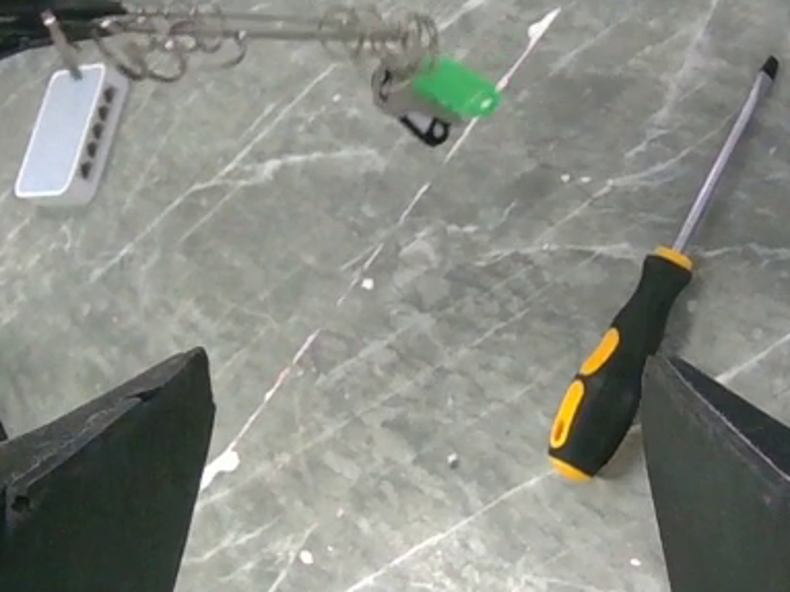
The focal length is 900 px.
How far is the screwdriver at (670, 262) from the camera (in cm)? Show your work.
Actual size ≈ 20.1 cm
Edges: (565, 474), (773, 58)
Apparent size = √((773 - 565)² + (474 - 58)²) = 465 px
Distance = focal length · actual size / apparent size = 900 · 20.1 / 465 = 38.9 cm
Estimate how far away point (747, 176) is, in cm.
38.7
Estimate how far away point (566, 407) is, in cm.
36.7
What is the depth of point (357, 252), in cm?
49.3
